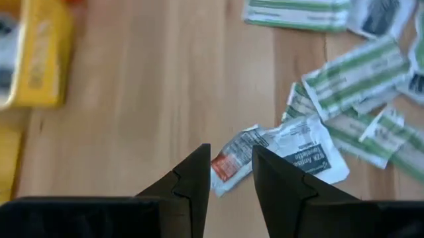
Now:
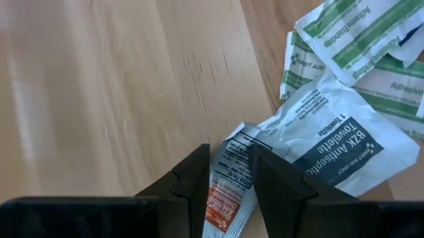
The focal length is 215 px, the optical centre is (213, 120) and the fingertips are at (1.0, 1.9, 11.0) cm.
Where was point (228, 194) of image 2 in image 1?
[233, 162]
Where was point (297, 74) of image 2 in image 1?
[294, 108]
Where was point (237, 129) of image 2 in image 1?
[252, 127]
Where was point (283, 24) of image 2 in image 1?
[295, 71]
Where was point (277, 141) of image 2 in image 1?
[274, 142]
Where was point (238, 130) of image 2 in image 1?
[252, 128]
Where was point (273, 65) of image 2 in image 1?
[283, 95]
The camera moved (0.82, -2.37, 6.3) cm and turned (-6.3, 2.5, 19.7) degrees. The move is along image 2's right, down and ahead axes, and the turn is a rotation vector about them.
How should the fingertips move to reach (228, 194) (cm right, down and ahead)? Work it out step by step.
Same point in image 1: (233, 162)
Lens distortion: small
Corrected for the turn = (233, 162) rotated by (6.3, -2.5, -19.7) degrees = (232, 131)
Parallax in y = 131 - 194 = -63 px
Pixels from centre = 131 - 120 = 11 px
Depth = (focal length × move down - pixels from centre × move ahead) / parallax = (215 × (-2.37) - 11 × 6.3) / (-63) = (-509.55 - 69.3) / (-63) = -578.85 / (-63) = 9.2 cm
Right of the camera = (x - centre x) × depth / focal length = (228 - 213) × 9.2 / 215 = 0.6 cm
Down from the camera = (y - centre y) × depth / focal length = (194 - 120) × 9.2 / 215 = 3.2 cm
Offset = (right, down, depth) - fingertips = (0.6, 3.2, 9.2) - (1.0, 1.9, 11.0) = (-0.4, 1.3, -1.8) cm
Between the fingers? yes
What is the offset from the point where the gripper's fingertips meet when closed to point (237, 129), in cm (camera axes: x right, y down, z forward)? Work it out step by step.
Same point in image 1: (252, 127)
Lens distortion: small
Corrected for the turn = (252, 127) rotated by (6.3, -2.5, -19.7) degrees = (239, 92)
Parallax in y = 92 - 129 = -37 px
Pixels from centre = 92 - 120 = -28 px
Depth = (focal length × move down - pixels from centre × move ahead) / parallax = (215 × (-2.37) - (-28) × 6.3) / (-37) = (-509.55 - (-176.4)) / (-37) = -333.15 / (-37) = 9.0 cm
Right of the camera = (x - centre x) × depth / focal length = (237 - 213) × 9.0 / 215 = 1.0 cm
Down from the camera = (y - centre y) × depth / focal length = (129 - 120) × 9.0 / 215 = 0.4 cm
Offset = (right, down, depth) - fingertips = (1.0, 0.4, 9.0) - (1.0, 1.9, 11.0) = (0.0, -1.5, -2.0) cm
Between the fingers? no
